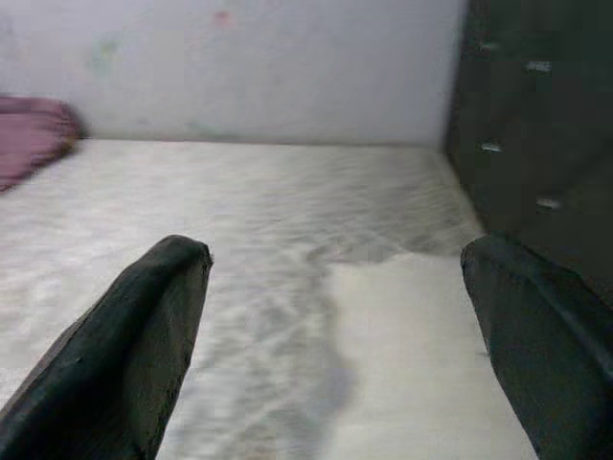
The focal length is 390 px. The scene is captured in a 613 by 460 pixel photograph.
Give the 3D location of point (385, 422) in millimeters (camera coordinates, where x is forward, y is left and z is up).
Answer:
(335, -68, -168)

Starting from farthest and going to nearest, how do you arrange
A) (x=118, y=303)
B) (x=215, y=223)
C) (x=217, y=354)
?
(x=215, y=223) > (x=217, y=354) > (x=118, y=303)

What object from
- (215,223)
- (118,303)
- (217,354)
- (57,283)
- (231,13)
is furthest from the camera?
(231,13)

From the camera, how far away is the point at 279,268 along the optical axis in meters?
0.755

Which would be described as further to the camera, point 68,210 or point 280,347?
point 68,210

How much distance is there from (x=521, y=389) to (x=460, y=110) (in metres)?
1.074

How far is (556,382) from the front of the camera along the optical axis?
68 mm

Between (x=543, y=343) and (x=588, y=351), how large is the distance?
10mm

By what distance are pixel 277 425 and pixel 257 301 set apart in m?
0.229

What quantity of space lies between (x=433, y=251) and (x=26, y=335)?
28.91 inches

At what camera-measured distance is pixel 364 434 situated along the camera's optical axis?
1.116ft

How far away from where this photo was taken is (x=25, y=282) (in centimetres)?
74.2

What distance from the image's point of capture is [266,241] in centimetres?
83.2

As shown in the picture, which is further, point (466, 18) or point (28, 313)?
point (466, 18)

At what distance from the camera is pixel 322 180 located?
3.471 feet

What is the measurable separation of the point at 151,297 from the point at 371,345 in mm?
378

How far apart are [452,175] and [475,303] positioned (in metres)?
1.020

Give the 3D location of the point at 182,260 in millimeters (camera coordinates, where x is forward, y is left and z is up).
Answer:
(84, 27, -7)

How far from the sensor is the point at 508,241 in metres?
0.093

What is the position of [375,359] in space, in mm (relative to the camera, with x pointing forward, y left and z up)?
(394, -70, -134)

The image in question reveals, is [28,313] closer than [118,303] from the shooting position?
No

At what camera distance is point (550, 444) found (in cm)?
7.1

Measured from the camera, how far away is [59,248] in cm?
83.4
